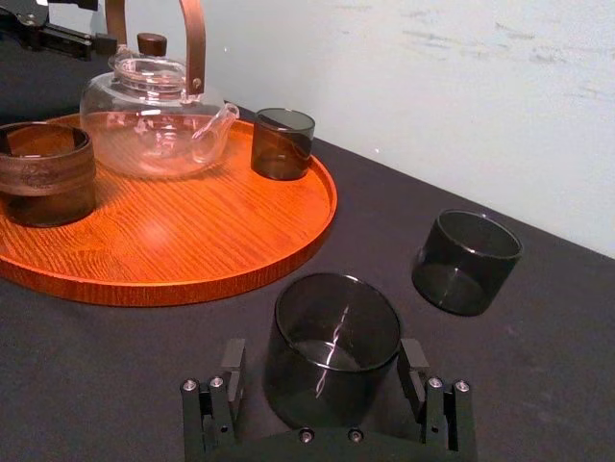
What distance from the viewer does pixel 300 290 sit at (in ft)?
0.700

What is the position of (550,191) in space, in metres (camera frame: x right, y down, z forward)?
(0.273, -0.052, 0.426)

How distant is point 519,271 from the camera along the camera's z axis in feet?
1.165

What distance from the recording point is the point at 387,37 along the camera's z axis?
46.1cm

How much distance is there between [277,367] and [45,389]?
4.73 inches

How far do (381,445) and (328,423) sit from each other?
7.2 cm

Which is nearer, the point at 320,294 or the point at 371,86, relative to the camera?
the point at 320,294

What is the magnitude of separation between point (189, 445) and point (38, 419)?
101 millimetres

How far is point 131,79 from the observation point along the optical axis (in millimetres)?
335

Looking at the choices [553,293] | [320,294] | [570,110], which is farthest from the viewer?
[570,110]

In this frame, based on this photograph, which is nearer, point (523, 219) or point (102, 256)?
point (102, 256)

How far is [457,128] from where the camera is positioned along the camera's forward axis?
17.98 inches

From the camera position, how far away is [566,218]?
42.7 cm

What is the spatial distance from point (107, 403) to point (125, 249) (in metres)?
0.123

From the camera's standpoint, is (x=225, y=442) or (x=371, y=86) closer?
(x=225, y=442)

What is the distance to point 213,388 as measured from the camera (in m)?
0.148

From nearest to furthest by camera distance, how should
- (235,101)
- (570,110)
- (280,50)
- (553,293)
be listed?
(553,293) < (570,110) < (280,50) < (235,101)

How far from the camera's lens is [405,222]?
394mm

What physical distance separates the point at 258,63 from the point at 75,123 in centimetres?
28.0

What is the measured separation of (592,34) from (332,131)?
0.309 m

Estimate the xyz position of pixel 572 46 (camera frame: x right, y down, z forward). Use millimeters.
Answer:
(258, -187, 368)

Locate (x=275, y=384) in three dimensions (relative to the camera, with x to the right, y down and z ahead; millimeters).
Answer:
(-18, 76, 194)

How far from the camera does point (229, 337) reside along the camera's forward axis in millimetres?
238
